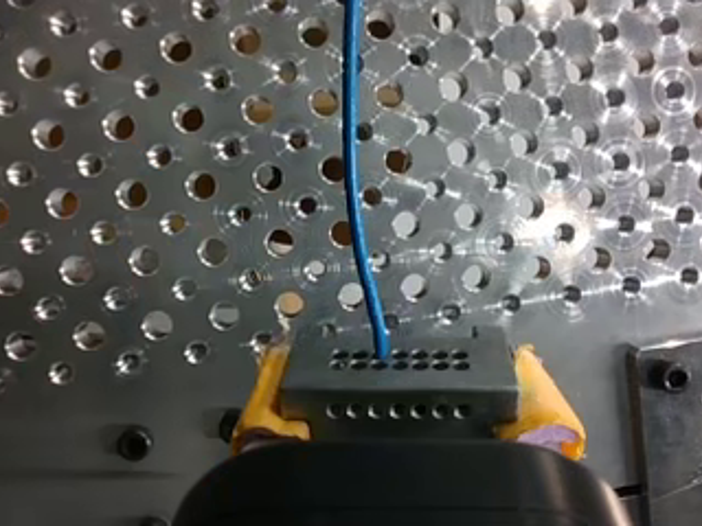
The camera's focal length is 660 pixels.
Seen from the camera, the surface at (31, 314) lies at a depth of 8 inches.
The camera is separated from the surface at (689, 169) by 8 inches.
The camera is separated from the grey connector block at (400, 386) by 5 inches.
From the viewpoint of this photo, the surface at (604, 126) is 8 inches away.
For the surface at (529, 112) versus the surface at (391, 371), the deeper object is the surface at (529, 112).
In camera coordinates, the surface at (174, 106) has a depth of 8 inches.
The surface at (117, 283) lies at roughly 8 inches from the camera.
